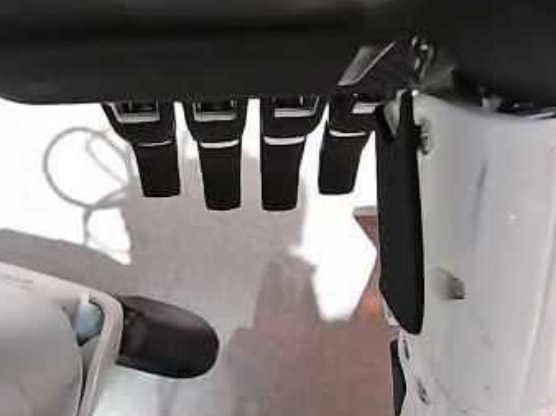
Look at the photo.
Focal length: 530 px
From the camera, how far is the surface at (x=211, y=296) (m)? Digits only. 0.485
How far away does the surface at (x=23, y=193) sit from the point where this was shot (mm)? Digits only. 458
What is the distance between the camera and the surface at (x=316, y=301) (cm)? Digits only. 51.2
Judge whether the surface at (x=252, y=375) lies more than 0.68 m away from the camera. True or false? false
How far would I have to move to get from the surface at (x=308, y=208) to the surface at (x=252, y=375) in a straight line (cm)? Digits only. 16.9
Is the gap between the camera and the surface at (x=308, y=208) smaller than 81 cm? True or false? true
